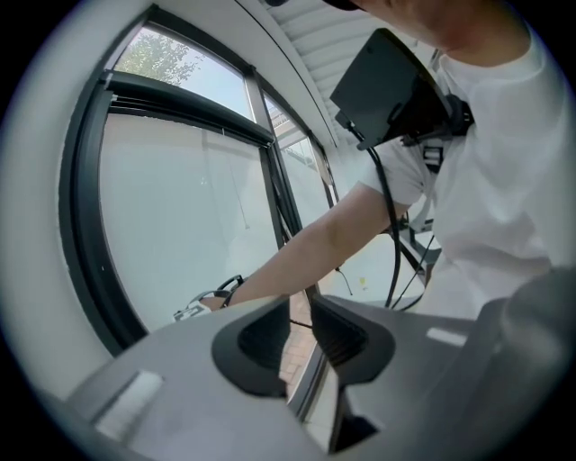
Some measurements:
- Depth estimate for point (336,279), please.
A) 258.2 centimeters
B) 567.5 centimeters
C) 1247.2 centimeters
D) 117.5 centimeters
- D)
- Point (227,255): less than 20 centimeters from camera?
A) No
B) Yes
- A)
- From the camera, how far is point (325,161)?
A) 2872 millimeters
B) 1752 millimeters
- A)
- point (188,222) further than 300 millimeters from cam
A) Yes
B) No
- A)
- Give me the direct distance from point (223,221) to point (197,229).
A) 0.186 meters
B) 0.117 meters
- B)
